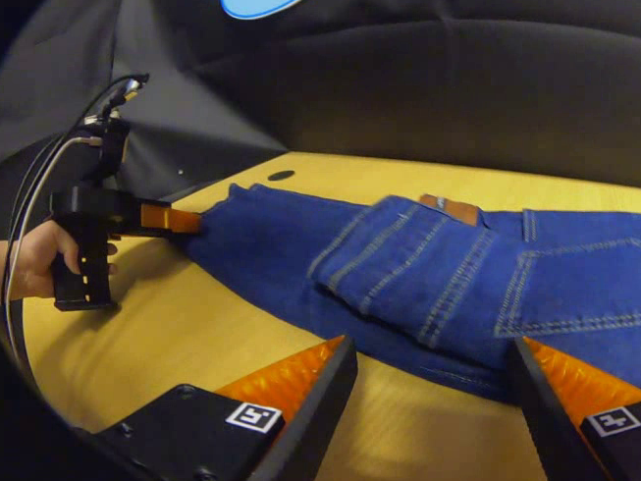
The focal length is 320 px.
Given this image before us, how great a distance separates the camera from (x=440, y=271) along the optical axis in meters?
0.20

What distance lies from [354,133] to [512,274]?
1.435 ft

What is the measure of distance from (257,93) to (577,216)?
0.64 m

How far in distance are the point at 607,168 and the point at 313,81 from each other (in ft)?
1.64

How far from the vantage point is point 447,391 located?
15.5 cm

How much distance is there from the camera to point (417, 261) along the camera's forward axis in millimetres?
209

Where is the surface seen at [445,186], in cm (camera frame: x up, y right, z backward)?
(8.4, 16.8, -39.6)

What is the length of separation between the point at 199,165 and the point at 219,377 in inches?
27.50

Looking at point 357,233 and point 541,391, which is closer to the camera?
point 541,391

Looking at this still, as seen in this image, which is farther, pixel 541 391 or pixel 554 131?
pixel 554 131

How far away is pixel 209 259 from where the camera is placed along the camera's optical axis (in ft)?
1.13

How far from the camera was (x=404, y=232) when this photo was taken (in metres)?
0.23

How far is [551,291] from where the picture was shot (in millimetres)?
157

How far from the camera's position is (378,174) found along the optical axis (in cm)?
48.2

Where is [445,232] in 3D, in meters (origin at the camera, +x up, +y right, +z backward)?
(0.007, 0.095, -0.226)

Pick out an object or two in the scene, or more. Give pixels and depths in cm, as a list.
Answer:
- small square coded tag (253, 416): 8.1 cm
- jeans (487, 282): 18.2 cm

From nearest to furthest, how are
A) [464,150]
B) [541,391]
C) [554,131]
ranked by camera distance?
[541,391] → [554,131] → [464,150]

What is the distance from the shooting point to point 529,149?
0.34 metres
